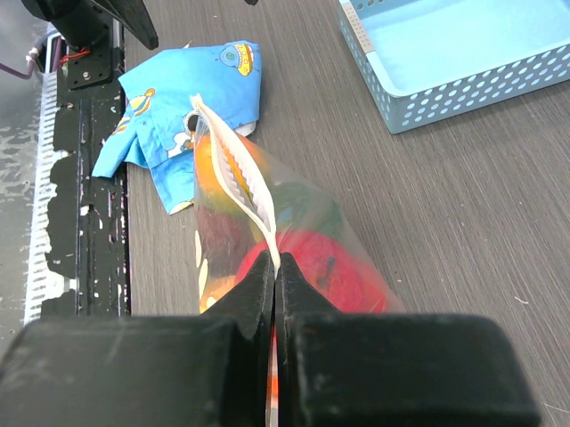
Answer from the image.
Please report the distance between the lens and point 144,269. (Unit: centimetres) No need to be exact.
~40cm.
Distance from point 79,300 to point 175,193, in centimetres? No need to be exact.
~17cm.
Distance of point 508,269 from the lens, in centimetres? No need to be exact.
~34cm.
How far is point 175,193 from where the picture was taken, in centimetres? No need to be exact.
~43cm.
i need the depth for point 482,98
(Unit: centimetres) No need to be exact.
~38cm.
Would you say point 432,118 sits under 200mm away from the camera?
No.
